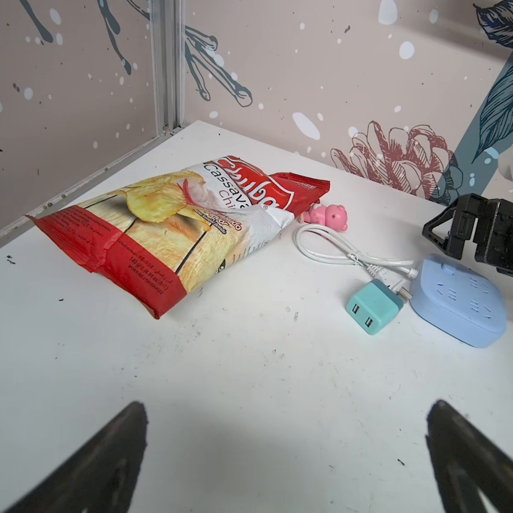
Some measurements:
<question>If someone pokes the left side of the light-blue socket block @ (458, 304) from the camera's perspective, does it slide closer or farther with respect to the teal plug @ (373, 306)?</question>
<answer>farther</answer>
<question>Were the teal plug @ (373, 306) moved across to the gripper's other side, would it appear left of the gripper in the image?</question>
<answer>yes</answer>
